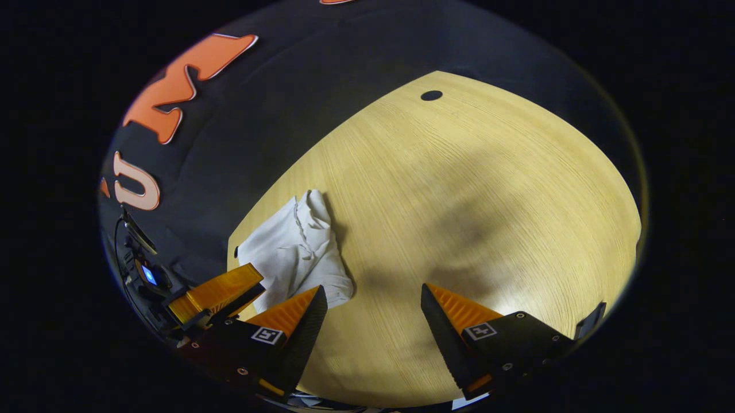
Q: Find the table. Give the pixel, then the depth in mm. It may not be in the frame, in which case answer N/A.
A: [471, 189], 212 mm
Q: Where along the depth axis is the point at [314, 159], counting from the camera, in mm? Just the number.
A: 475
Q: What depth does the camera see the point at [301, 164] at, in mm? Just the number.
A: 512
